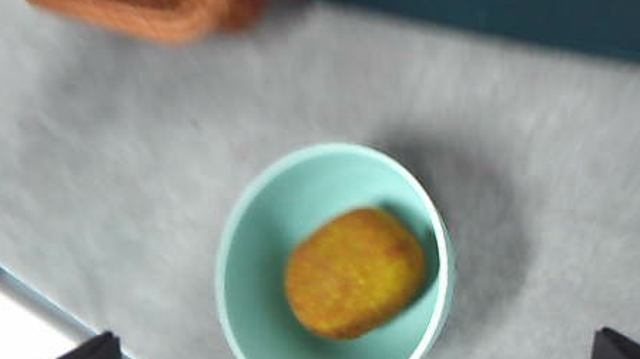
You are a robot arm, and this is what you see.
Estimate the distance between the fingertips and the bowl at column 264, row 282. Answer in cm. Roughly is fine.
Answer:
22
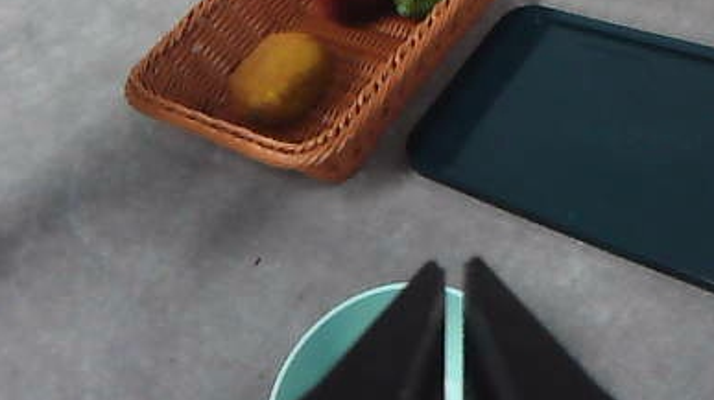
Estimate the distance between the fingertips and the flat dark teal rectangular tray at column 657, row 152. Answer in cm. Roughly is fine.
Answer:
40
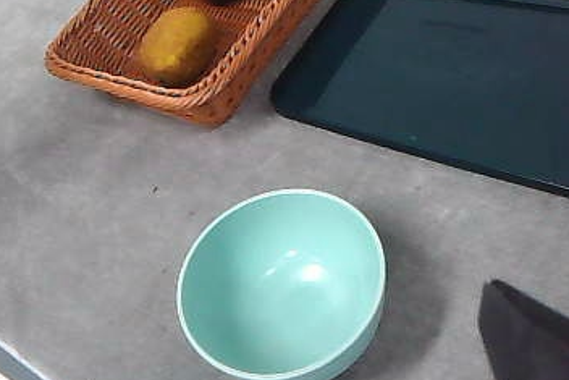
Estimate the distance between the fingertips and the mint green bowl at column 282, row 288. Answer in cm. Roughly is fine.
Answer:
34
